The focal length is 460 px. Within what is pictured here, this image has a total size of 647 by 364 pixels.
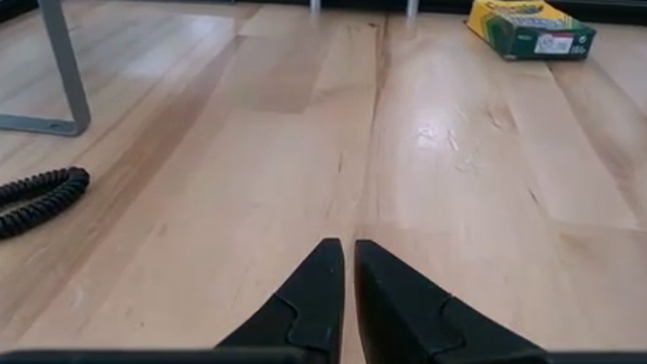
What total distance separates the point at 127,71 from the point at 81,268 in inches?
8.62

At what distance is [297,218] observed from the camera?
0.22m

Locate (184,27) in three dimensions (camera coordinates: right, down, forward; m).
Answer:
(-0.139, -0.154, 0.455)

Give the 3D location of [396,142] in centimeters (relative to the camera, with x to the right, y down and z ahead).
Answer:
(4.3, -2.4, 28.0)

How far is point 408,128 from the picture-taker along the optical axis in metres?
0.29

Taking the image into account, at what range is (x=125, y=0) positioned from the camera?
53.8cm

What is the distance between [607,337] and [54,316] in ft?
0.67

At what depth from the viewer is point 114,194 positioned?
231mm

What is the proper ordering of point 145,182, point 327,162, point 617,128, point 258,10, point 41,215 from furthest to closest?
point 258,10 > point 617,128 > point 327,162 > point 145,182 > point 41,215

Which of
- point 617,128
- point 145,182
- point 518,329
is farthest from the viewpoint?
point 617,128

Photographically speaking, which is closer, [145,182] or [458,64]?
[145,182]

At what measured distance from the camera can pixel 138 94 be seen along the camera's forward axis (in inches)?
12.86

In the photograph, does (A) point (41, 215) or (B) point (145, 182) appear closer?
(A) point (41, 215)

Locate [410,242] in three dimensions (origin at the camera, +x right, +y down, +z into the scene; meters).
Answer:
(0.039, 0.027, 0.208)

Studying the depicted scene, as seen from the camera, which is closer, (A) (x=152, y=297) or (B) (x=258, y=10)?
(A) (x=152, y=297)

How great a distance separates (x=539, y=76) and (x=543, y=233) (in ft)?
0.66

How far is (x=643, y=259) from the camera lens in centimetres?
20.3

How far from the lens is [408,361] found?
0.222 ft

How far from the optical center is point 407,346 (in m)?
0.07

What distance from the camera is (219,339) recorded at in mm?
163

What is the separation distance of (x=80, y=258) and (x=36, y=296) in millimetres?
23

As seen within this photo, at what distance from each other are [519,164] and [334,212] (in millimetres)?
115

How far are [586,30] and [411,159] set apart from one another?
236 mm
